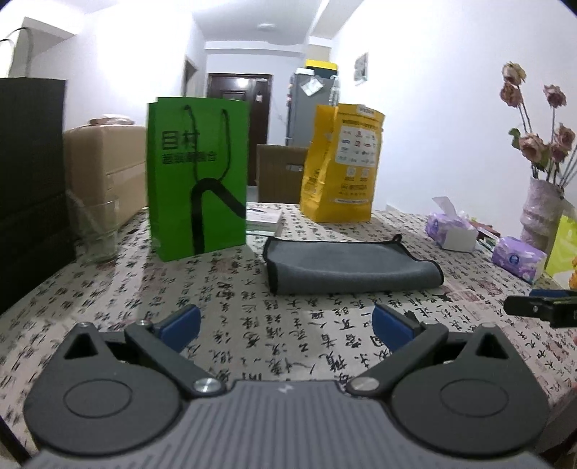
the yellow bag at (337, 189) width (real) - 19 cm
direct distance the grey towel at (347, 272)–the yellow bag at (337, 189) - 33 cm
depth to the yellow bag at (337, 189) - 66 cm
